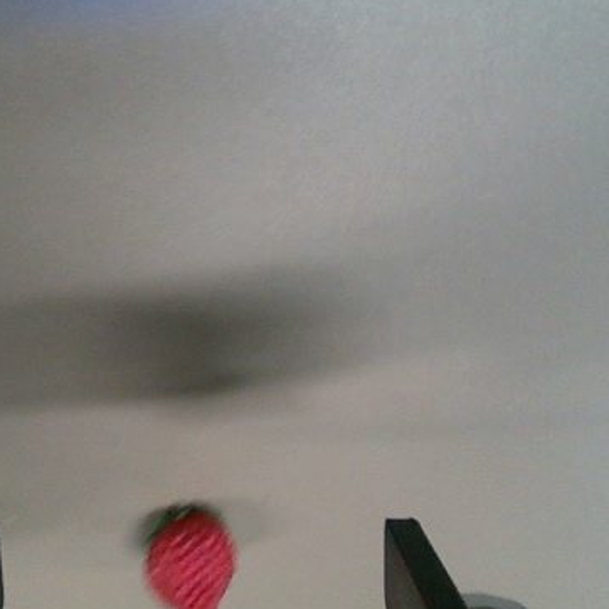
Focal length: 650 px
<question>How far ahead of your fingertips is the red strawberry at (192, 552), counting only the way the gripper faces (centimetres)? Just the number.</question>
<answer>5.0</answer>
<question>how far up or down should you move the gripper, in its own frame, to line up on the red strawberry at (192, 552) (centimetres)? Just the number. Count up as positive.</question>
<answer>-3.3</answer>
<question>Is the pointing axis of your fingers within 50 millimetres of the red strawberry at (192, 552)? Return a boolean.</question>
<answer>true</answer>
